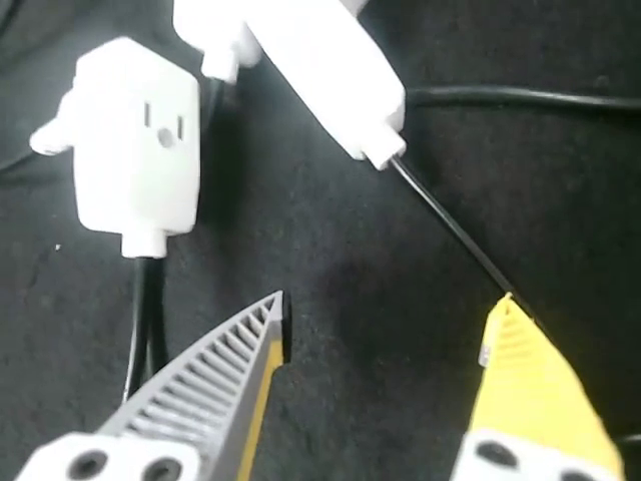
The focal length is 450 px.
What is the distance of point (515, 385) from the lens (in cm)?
9.1

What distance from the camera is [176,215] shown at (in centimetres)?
12.6

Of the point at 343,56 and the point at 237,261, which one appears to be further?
the point at 237,261

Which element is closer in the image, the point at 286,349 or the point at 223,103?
the point at 286,349

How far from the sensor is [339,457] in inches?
5.22

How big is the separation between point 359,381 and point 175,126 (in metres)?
0.090

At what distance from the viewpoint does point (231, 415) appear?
3.29 inches

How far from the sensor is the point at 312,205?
0.139 m

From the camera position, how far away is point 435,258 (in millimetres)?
128

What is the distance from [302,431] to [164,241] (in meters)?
0.069

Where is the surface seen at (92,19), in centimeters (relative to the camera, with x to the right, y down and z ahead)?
(-7.9, -7.8, 16.7)

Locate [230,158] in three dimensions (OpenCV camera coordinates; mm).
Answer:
(-25, -25, 148)

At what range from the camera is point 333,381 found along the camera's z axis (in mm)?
134

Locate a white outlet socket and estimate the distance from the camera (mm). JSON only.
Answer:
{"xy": [135, 150], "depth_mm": 118}

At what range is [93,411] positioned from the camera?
15.8 cm

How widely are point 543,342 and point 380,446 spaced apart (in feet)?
0.184

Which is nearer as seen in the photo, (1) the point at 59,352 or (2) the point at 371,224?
(2) the point at 371,224

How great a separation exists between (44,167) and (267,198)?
9.0 cm
